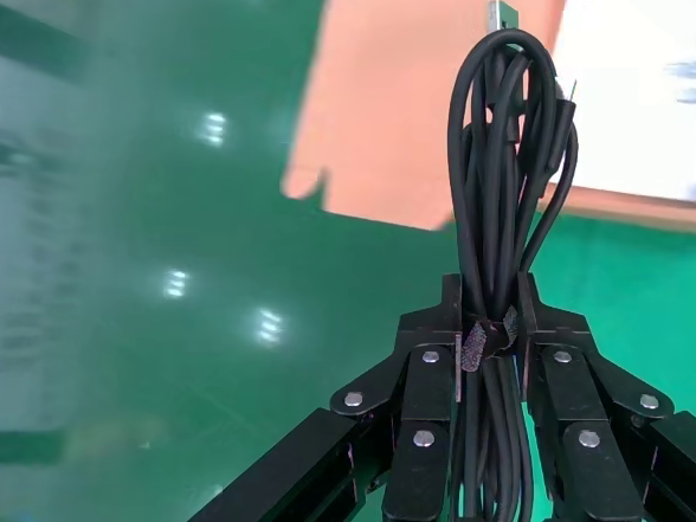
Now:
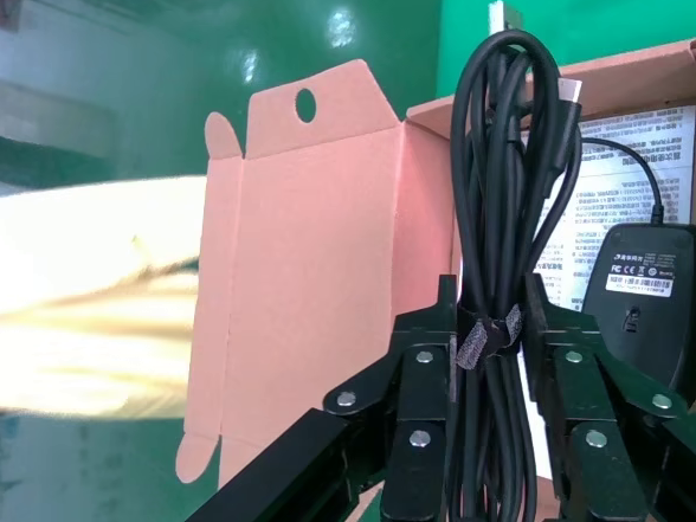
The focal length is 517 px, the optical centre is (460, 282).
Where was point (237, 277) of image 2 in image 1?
[341, 15]
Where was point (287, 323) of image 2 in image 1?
[391, 45]
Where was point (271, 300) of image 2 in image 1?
[377, 29]
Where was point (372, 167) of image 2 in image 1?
out of view
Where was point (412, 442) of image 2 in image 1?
on the gripper
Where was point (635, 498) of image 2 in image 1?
on the gripper
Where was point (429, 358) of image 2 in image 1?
on the gripper
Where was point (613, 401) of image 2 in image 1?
on the gripper
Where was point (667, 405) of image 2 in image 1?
on the gripper
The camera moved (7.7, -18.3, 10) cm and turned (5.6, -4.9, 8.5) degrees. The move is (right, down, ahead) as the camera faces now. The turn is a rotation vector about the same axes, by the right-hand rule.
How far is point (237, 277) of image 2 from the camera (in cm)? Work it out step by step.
In image 1: (341, 15)
Lens distortion: small
Corrected for the turn = (341, 15) rotated by (-5.6, 4.9, -8.5) degrees = (359, 96)
Shift in y = 96 - 277 = -181 px
Pixels from centre = 96 - 282 = -186 px
Depth = (focal length × move down - pixels from centre × move ahead) / shift = (517 × (-18.3) - (-186) × 10) / (-181) = (-9461.1 - (-1860)) / (-181) = -7601.1 / (-181) = 42.0 cm
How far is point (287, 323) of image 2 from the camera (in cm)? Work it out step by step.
In image 1: (391, 45)
Lens distortion: small
Corrected for the turn = (391, 45) rotated by (-5.6, 4.9, -8.5) degrees = (408, 114)
Shift in y = 114 - 323 = -209 px
Pixels from centre = 114 - 282 = -168 px
Depth = (focal length × move down - pixels from centre × move ahead) / shift = (517 × (-18.3) - (-168) × 10) / (-209) = (-9461.1 - (-1680)) / (-209) = -7781.1 / (-209) = 37.2 cm
